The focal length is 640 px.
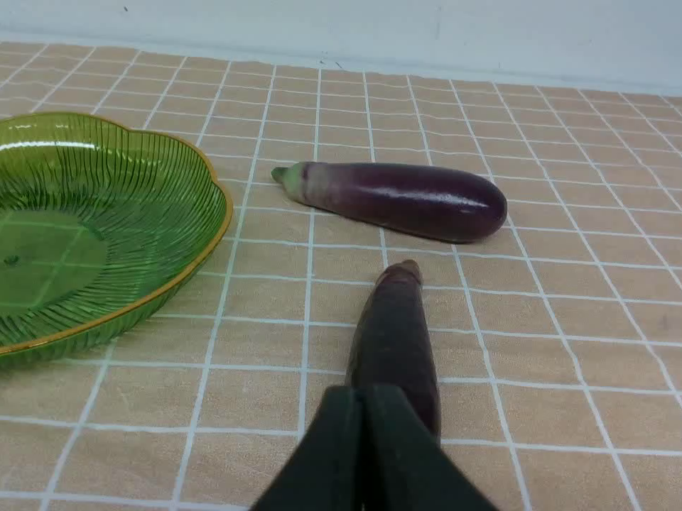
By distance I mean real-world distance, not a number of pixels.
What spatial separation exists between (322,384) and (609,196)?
1.052 feet

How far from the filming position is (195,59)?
2.261 feet

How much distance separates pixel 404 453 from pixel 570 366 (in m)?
0.276

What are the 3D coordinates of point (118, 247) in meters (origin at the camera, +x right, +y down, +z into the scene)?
(-0.135, -0.005, 0.391)

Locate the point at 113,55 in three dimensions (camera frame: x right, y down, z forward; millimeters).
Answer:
(-235, -208, 674)

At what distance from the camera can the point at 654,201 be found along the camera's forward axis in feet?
1.688

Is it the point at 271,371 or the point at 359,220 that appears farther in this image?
the point at 359,220

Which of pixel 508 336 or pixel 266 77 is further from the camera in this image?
pixel 266 77

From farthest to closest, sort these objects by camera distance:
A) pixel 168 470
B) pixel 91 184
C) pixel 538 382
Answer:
pixel 91 184, pixel 538 382, pixel 168 470

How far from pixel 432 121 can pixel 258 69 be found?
0.658 ft

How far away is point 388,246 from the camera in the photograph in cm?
42.1

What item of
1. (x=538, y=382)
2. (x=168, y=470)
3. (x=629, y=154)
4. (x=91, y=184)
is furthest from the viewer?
(x=629, y=154)

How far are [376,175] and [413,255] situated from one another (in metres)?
0.058

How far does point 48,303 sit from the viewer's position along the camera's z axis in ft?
1.125

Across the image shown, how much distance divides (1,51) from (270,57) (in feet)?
0.884

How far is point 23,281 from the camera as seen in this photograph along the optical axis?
0.357 m

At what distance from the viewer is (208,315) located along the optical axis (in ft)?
1.138

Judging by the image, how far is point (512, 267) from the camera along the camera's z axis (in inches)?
16.27

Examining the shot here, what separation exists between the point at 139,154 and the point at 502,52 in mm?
445

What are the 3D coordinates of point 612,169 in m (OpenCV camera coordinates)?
(0.234, -0.074, 0.558)

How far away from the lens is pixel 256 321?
0.347 m

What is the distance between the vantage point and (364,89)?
0.667 metres

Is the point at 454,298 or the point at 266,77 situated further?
the point at 266,77
